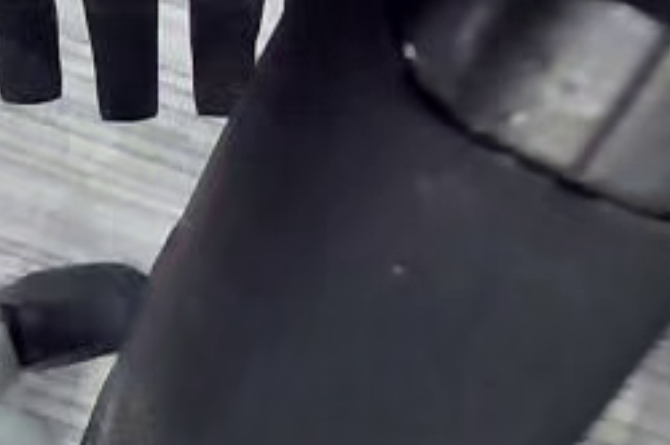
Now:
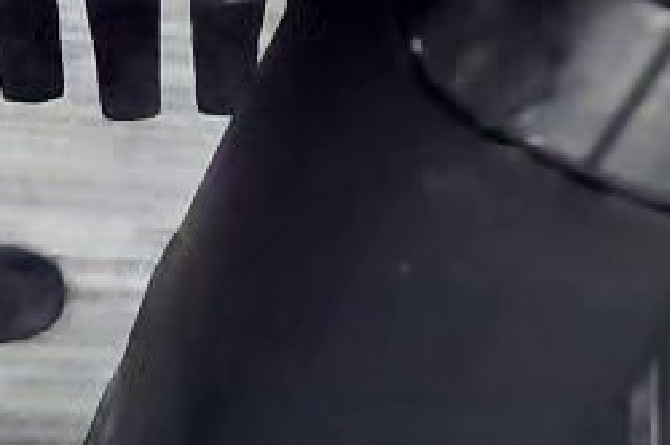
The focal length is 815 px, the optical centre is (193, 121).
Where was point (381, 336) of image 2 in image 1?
on the gripper
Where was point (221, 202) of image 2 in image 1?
on the gripper
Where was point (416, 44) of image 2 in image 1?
on the gripper
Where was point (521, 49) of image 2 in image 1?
on the gripper
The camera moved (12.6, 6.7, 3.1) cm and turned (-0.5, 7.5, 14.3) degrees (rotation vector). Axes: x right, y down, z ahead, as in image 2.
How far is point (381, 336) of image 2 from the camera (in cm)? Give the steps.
Match in image 1: it moves with the camera, so can't triangulate
Estimated depth: about 5.8 cm
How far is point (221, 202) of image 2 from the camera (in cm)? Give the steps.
Match in image 1: it moves with the camera, so can't triangulate
Estimated depth: about 6.8 cm
